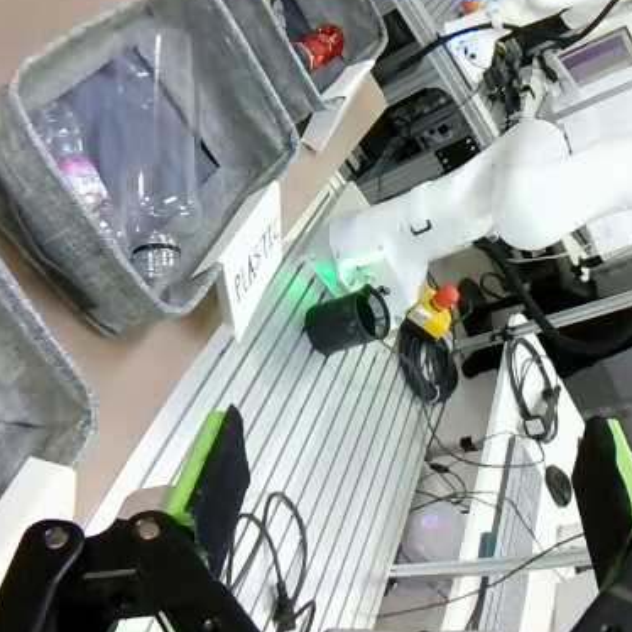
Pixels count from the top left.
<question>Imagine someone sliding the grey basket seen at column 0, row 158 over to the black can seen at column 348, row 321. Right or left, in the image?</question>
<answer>right</answer>
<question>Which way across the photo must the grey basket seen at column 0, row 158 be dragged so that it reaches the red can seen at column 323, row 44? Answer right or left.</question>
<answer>right</answer>
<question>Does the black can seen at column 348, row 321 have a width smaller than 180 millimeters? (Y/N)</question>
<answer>Y</answer>
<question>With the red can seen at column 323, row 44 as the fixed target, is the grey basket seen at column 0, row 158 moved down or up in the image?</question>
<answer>up</answer>
